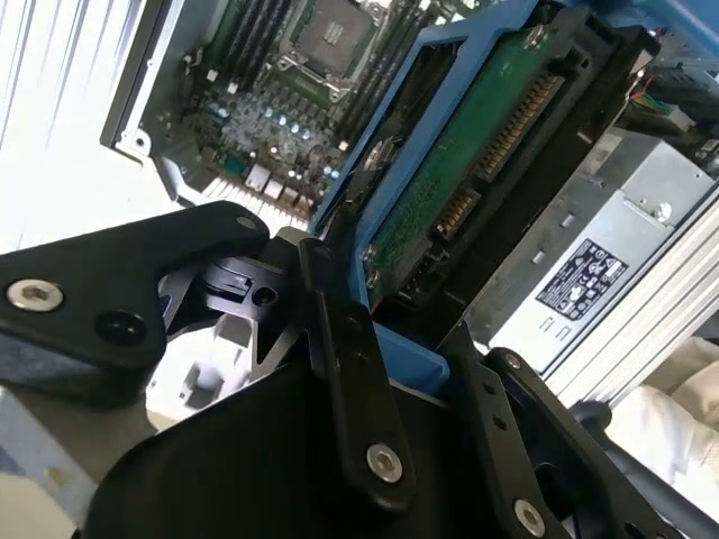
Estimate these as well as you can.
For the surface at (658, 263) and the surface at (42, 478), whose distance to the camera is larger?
surface at (658, 263)
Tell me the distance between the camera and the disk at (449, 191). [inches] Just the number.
4.5
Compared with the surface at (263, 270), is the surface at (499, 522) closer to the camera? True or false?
True
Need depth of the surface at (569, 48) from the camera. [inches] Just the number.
3.8
